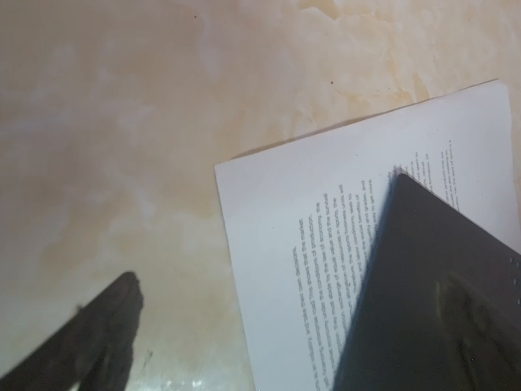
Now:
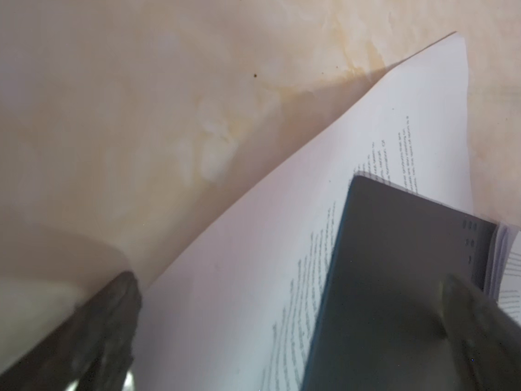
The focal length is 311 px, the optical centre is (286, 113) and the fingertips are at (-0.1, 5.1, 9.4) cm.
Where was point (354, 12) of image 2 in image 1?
[404, 51]
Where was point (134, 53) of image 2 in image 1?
[266, 57]
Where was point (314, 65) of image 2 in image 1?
[372, 83]
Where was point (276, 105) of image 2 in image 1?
[344, 106]
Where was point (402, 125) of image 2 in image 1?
[445, 147]
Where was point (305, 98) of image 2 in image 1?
[364, 105]
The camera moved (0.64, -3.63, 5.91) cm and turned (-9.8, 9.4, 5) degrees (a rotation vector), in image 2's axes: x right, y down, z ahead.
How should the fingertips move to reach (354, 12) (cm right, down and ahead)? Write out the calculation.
In image 1: (404, 51)
Lens distortion: small
With the camera's turn undone = (404, 51) rotated by (9.8, -9.4, -5) degrees = (345, -11)
Disparity in y = -11 - 12 = -23 px
Pixels from centre = -11 - 113 = -124 px
Depth = (focal length * move down - pixels from centre * move ahead) / disparity = (311 * (-3.63) - (-124) * 5.91) / (-23) = (-1128.93 - (-732.84)) / (-23) = -396.09 / (-23) = 17.2 cm
Right of the camera: about 3.8 cm
Down from the camera: about -5.3 cm
Offset = (right, down, depth) - fingertips = (3.8, -5.3, 17.2) - (-0.1, 5.1, 9.4) = (3.9, -10.4, 7.8) cm
Would closing now pinch that exact spot? no
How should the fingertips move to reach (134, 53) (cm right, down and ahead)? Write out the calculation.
In image 1: (266, 57)
Lens distortion: small
With the camera's turn undone = (266, 57) rotated by (9.8, -9.4, -5) degrees = (204, 2)
Disparity in x = 204 - 134 = 70 px
Pixels from centre = 204 - 286 = -82 px
Depth = (focal length * move right - pixels from centre * move ahead) / disparity = (311 * 0.64 - (-82) * 5.91) / 70 = (199.04 - (-484.62)) / 70 = 683.66 / 70 = 9.8 cm
Right of the camera = (x - centre x) * depth / focal length = (134 - 286) * 9.8 / 311 = -4.8 cm
Down from the camera = (y - centre y) * depth / focal length = (53 - 113) * 9.8 / 311 = -1.9 cm
Offset = (right, down, depth) - fingertips = (-4.8, -1.9, 9.8) - (-0.1, 5.1, 9.4) = (-4.7, -7.0, 0.4) cm
Would closing now pinch that exact spot? no
